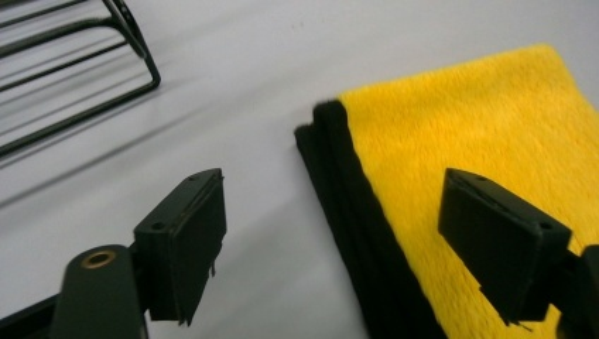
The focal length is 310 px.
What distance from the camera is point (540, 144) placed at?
14.6 cm

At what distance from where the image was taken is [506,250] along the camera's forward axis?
71 mm

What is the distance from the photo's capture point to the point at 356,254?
0.132m

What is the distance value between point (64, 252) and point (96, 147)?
0.164 feet

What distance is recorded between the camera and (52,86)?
0.162 meters

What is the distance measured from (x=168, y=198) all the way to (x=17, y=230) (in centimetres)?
10.2

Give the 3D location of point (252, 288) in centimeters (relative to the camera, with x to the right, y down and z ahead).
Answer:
(-1.9, 4.8, 12.4)

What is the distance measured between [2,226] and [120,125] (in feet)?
0.209

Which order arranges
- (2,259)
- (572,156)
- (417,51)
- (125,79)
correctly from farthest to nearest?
(417,51), (125,79), (572,156), (2,259)

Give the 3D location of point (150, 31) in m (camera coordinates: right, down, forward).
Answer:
(-0.091, -0.084, 0.185)

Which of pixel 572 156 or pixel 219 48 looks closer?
pixel 572 156

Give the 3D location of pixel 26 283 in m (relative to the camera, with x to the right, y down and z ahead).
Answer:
(-0.108, 0.045, 0.120)

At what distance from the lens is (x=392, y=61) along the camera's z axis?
0.612 feet

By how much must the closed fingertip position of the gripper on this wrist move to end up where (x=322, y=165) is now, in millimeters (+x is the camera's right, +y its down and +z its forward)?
(1, -9, 34)

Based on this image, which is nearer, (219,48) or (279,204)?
(279,204)

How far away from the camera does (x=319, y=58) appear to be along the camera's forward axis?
18.4cm

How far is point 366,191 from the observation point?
13.9cm

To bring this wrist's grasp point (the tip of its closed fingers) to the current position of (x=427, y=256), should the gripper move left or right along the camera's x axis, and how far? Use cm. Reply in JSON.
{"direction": "right", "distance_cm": 4.3}

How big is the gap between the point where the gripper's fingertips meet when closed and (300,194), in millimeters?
32

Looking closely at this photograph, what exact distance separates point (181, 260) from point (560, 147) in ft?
0.566

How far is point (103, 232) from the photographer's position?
131mm

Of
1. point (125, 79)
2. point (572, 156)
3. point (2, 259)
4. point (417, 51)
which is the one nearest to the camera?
point (2, 259)

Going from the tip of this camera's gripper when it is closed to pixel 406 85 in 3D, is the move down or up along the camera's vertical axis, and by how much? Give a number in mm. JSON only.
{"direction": "up", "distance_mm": 50}

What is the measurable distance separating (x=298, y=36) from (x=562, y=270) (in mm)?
174

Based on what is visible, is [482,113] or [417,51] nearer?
[482,113]

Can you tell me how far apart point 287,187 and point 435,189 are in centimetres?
6.8

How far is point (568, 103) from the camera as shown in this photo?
0.521 ft
